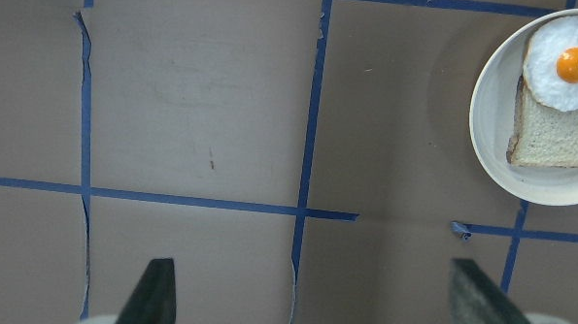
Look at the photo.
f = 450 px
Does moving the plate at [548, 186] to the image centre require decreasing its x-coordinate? yes
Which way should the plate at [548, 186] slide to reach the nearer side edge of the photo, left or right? right
